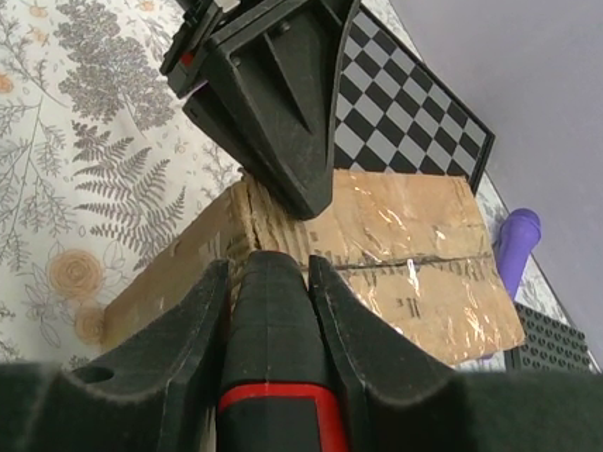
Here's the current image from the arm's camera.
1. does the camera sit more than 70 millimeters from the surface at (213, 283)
yes
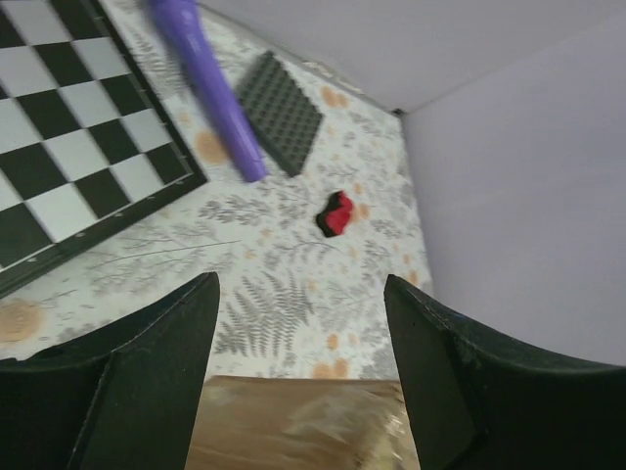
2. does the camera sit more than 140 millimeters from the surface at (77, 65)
yes
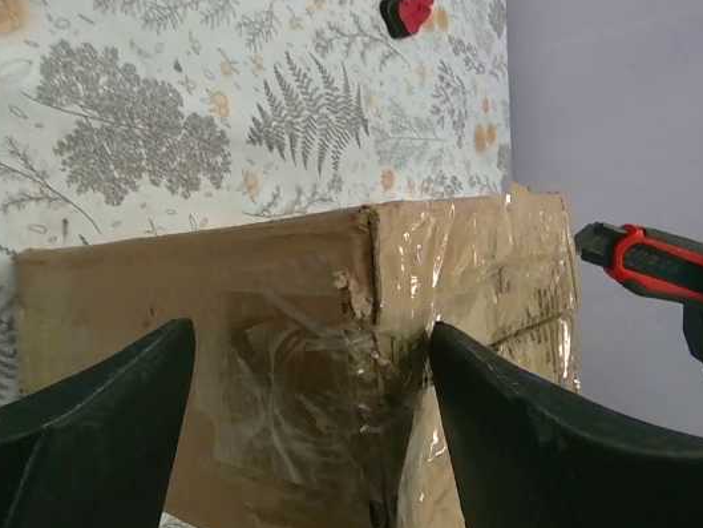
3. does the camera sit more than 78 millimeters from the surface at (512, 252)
yes
